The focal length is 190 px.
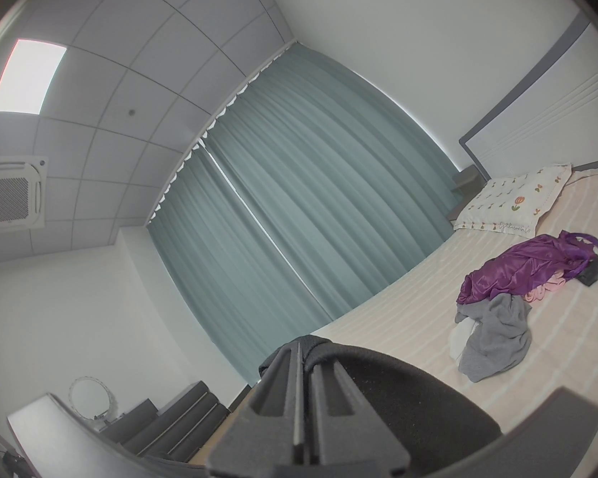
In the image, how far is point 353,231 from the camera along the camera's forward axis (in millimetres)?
1519

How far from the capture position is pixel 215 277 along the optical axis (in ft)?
6.632

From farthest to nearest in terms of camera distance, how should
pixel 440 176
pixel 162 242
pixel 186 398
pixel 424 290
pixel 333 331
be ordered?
pixel 162 242 > pixel 186 398 > pixel 440 176 > pixel 333 331 > pixel 424 290

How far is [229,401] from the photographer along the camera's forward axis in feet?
5.598

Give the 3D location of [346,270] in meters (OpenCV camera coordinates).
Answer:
(0.410, 0.272, 1.556)

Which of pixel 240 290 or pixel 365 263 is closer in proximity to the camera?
pixel 365 263

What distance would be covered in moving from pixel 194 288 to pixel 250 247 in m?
1.086

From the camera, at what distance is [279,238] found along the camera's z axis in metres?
1.731

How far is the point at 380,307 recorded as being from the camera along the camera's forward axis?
98.7 cm

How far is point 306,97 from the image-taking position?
157.4cm

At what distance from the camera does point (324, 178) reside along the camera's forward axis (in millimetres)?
1571

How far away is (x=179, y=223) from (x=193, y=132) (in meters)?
1.167

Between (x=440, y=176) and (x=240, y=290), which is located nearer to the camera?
(x=440, y=176)

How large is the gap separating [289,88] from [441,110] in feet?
4.708

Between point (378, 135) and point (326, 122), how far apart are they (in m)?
0.480

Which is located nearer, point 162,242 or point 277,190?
point 277,190

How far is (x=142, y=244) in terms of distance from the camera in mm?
2236

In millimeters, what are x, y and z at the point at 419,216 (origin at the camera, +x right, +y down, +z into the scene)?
(982, -189, 1348)

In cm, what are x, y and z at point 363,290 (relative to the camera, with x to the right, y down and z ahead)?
(56.1, 44.1, 151.6)

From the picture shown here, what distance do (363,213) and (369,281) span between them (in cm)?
57.1

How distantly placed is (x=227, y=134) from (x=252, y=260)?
1.444m

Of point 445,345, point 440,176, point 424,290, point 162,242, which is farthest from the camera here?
point 162,242

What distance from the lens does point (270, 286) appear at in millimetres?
1790
